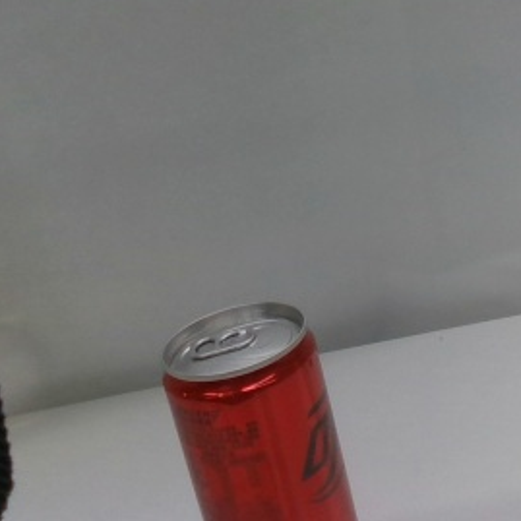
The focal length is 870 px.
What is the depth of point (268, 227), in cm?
61.3
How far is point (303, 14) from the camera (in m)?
0.571
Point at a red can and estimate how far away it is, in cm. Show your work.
Pixel: (243, 380)
Edge pixels: (181, 442), (330, 407)
Size in pixels = √((330 − 181)² + (442 − 407)²) = 153 px
True size ≈ 5.4 cm
Depth = focal length × true size / size in pixels = 870 × 5.4 / 153 = 30.7 cm
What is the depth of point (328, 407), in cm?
32.3
